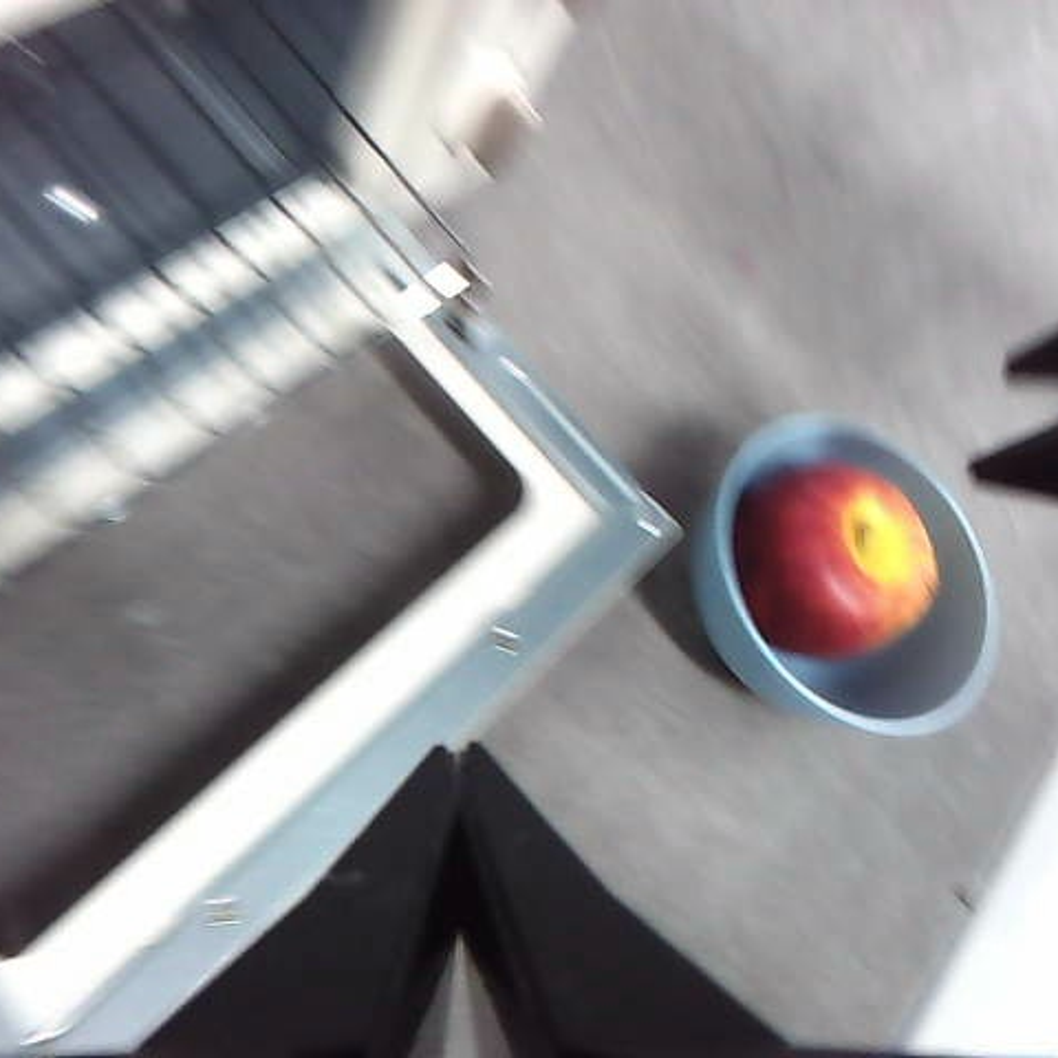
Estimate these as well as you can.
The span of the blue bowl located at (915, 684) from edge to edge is 12 centimetres.
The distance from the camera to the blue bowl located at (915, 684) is 39 centimetres.
